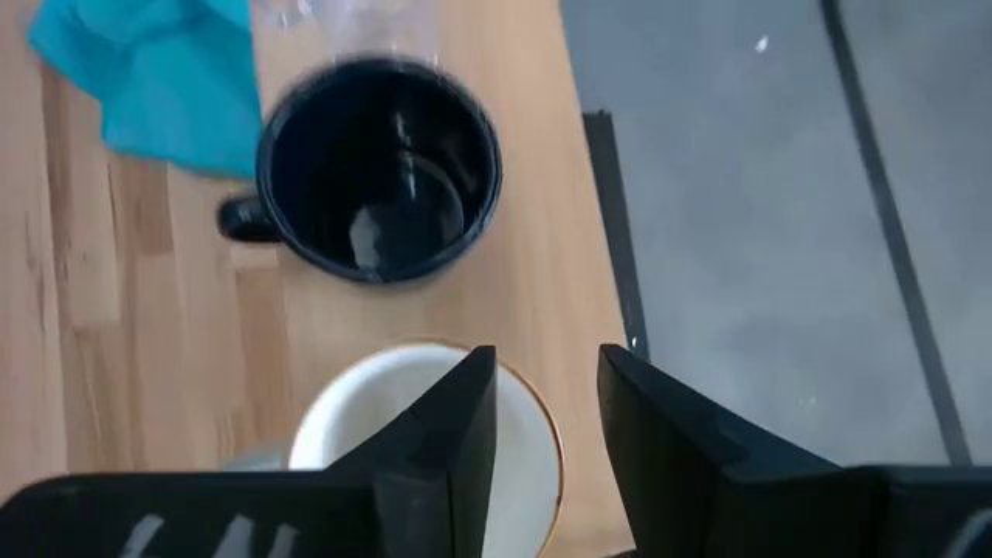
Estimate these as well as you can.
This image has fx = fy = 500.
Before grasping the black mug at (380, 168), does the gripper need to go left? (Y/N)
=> Y.
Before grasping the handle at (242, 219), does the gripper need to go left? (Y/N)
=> Y.
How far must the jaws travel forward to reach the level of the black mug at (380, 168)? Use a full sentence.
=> The along-axis distance from the fingertips to the black mug at (380, 168) works out to 166 mm.
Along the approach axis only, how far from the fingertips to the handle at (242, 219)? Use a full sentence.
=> The forward offset of the handle at (242, 219) from the gripper's fingertips along the tool axis is 122 mm.
